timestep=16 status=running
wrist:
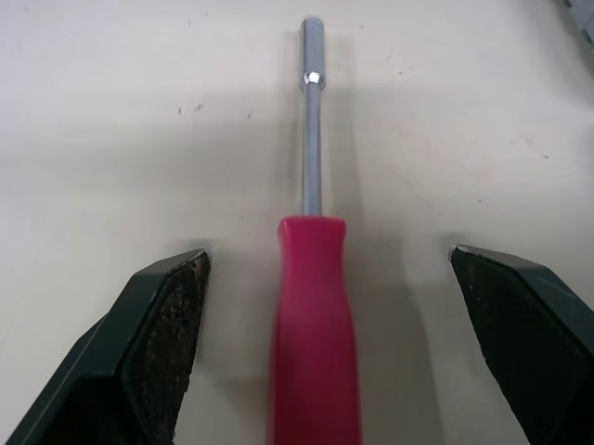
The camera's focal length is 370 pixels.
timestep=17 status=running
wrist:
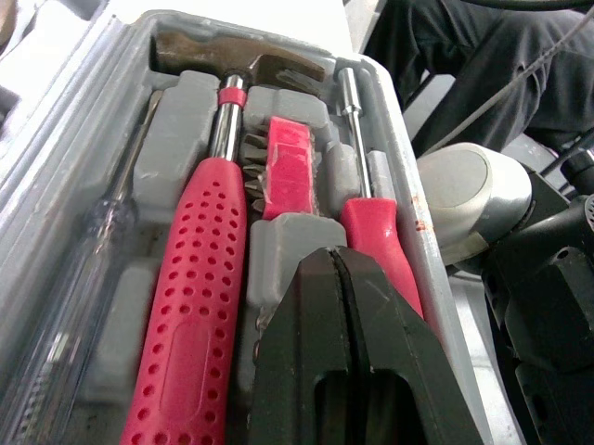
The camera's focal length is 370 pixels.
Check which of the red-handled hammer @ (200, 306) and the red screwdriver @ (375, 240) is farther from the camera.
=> The red screwdriver.
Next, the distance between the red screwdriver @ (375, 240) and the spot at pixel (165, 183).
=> 65 millimeters.
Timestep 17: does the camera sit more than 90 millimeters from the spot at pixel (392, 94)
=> Yep.
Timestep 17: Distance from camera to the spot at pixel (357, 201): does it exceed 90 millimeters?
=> Yep.
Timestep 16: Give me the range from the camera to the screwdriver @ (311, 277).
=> 84 millimeters.
